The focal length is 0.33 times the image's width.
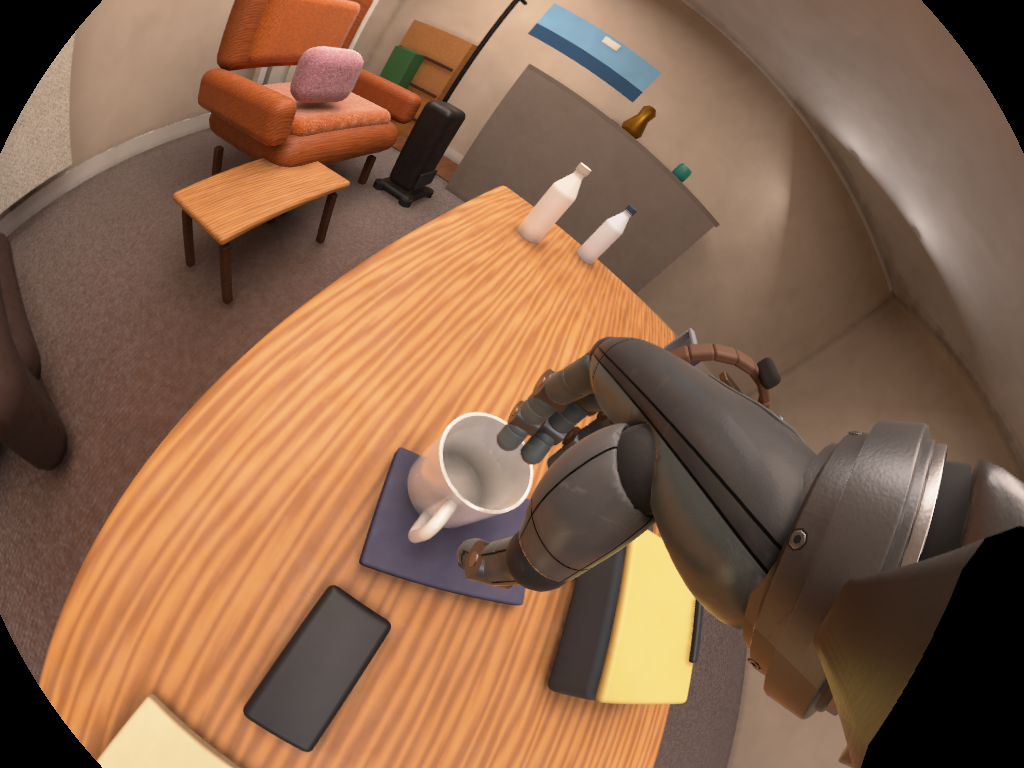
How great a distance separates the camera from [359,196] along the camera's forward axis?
5.813 ft

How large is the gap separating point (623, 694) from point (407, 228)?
2.21m

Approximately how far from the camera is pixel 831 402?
90.88 inches

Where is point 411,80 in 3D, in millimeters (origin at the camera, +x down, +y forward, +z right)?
(-2785, 2121, -922)

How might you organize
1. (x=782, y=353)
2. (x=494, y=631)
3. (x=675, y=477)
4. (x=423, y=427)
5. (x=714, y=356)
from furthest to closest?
(x=782, y=353)
(x=714, y=356)
(x=423, y=427)
(x=494, y=631)
(x=675, y=477)

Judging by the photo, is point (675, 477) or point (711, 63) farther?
point (711, 63)

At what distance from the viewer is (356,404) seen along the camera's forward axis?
0.35 m

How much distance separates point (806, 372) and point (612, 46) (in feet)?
12.35

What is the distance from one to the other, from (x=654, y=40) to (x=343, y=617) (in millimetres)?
3477

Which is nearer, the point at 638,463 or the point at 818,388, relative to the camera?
the point at 638,463

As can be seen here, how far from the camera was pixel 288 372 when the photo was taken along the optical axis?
319 millimetres

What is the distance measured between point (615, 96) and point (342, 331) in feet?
9.86

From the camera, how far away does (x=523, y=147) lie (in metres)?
2.03

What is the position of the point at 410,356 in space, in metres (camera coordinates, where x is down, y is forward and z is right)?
(-0.036, 0.429, -0.133)

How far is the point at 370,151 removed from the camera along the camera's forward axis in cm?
148.7

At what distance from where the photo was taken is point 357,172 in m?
1.89

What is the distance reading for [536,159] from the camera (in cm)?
206.9

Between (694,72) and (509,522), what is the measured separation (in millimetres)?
3294

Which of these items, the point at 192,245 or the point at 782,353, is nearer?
the point at 192,245

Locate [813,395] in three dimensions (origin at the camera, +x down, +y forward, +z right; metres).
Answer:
(0.121, 2.563, 3.172)

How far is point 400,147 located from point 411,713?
3376 mm

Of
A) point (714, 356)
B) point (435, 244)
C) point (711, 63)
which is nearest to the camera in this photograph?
point (714, 356)

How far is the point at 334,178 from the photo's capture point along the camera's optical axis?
3.815 ft
